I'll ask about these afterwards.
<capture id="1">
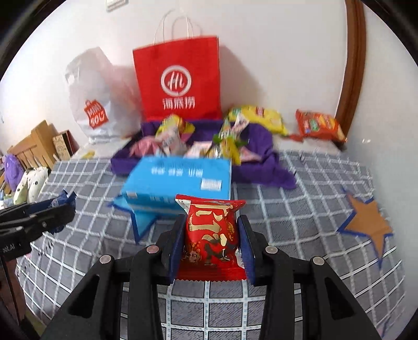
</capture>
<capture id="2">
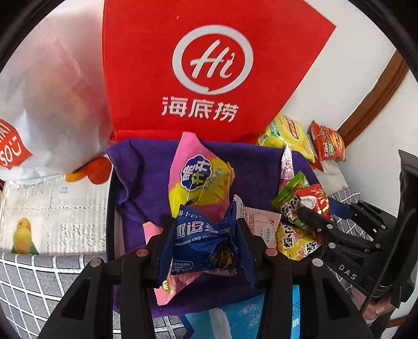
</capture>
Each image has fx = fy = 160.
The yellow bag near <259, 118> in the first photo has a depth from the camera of 16.8in.
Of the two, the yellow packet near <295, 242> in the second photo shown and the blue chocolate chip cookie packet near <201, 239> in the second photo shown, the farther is the yellow packet.
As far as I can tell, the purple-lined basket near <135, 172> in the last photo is 7.5in from the camera.
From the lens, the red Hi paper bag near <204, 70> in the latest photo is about 5.4in away.
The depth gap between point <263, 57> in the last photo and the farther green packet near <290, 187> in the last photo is 3.2in.
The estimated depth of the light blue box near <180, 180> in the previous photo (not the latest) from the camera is 8.3in.
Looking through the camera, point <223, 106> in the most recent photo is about 7.2in away.
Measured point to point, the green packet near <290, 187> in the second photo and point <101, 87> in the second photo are 12.3in apart.
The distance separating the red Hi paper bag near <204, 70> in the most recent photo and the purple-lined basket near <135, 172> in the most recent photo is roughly 5.7in.
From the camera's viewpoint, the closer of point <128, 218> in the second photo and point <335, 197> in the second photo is point <128, 218> in the second photo.
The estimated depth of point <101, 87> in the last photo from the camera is 6.6in.
